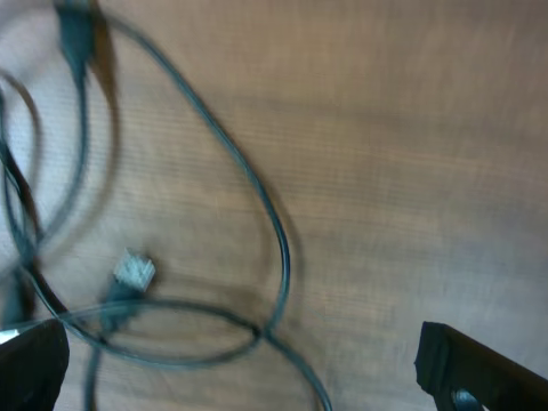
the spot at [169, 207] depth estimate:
16.3 centimeters
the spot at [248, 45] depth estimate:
16.8 centimeters
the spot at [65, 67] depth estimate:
16.3 centimeters
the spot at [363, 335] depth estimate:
16.4 centimeters
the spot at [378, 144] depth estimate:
16.9 centimeters
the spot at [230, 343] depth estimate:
16.1 centimeters
